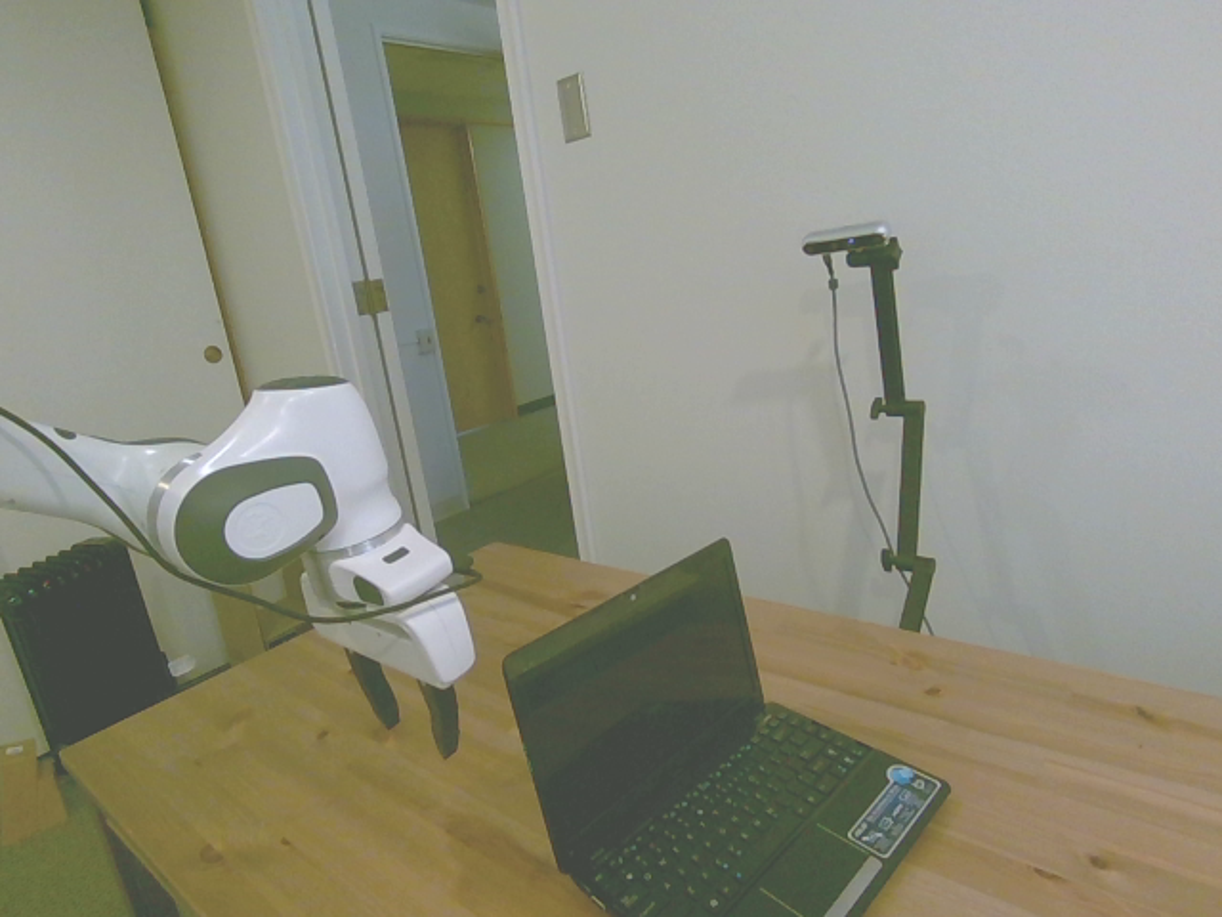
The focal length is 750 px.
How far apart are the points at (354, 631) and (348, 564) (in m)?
0.102
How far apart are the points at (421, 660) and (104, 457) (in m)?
0.278
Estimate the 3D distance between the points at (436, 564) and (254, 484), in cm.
15.0
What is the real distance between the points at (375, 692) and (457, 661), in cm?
15.7
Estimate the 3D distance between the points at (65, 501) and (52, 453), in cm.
3.5
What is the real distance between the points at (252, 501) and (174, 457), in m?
0.095
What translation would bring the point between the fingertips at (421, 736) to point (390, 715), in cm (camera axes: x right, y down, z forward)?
-3.4, -1.3, 2.0
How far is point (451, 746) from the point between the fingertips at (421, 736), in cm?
4.9
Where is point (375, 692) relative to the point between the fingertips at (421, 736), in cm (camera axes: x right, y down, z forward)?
-4.4, -4.0, 0.5
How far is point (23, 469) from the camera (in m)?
0.507
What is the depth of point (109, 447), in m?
0.562
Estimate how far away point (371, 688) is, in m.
0.705
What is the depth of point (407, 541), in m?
0.619
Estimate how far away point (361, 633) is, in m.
0.655
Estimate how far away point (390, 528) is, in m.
0.614
